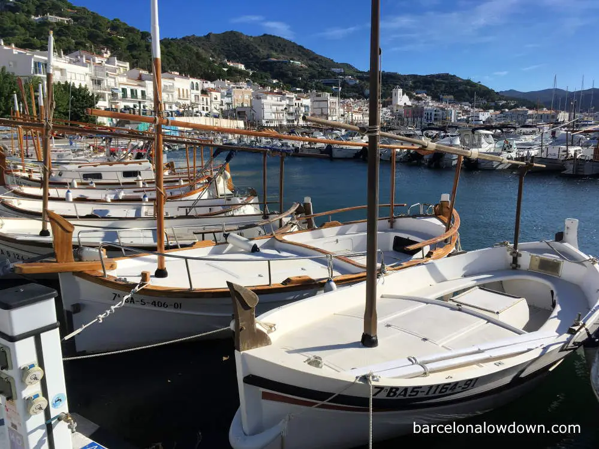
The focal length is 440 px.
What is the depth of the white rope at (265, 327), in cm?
582.4
